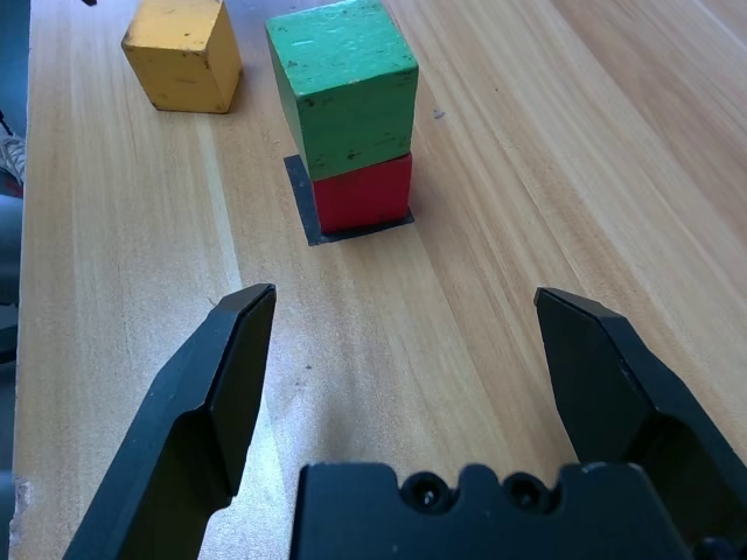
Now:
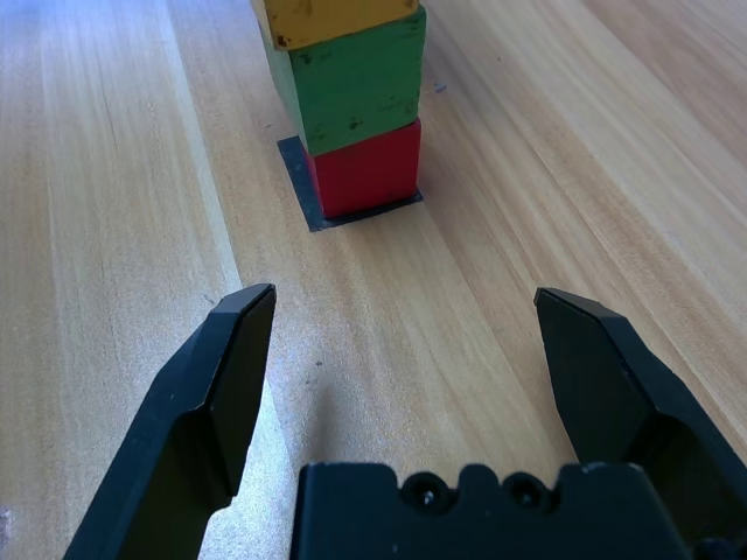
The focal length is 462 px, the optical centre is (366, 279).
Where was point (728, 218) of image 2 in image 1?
[693, 256]
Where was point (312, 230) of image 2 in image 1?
[310, 244]
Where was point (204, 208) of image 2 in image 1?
[214, 217]
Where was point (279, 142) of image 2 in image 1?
[286, 159]
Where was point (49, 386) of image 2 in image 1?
[67, 373]
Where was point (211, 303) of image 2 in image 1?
[214, 305]
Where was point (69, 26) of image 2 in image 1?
[97, 35]
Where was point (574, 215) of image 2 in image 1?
[552, 244]
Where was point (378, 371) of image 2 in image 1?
[361, 378]
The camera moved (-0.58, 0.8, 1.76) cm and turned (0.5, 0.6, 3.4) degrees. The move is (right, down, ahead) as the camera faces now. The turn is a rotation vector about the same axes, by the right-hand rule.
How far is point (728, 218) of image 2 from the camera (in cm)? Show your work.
Same point in image 1: (693, 256)
Lens distortion: small
Without the rotation = (693, 256) rotated by (-0.5, -0.6, -3.4) degrees = (684, 241)
Parallax in x = 684 - 728 = -44 px
Pixels from centre = 684 - 366 = 318 px
Depth = (focal length × move right - pixels from centre × move ahead) / parallax = (462 × (-0.58) - 318 × 1.76) / (-44) = (-267.96 - 559.68) / (-44) = -827.64 / (-44) = 18.8 cm
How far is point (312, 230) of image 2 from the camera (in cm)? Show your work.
Same point in image 1: (310, 244)
Lens distortion: small
Without the rotation = (310, 244) rotated by (-0.5, -0.6, -3.4) degrees = (303, 252)
Parallax in y = 252 - 230 = 22 px
Pixels from centre = 252 - 279 = -27 px
Depth = (focal length × move down - pixels from centre × move ahead) / parallax = (462 × 0.8 - (-27) × 1.76) / 22 = (369.6 - (-47.52)) / 22 = 417.12 / 22 = 19.0 cm
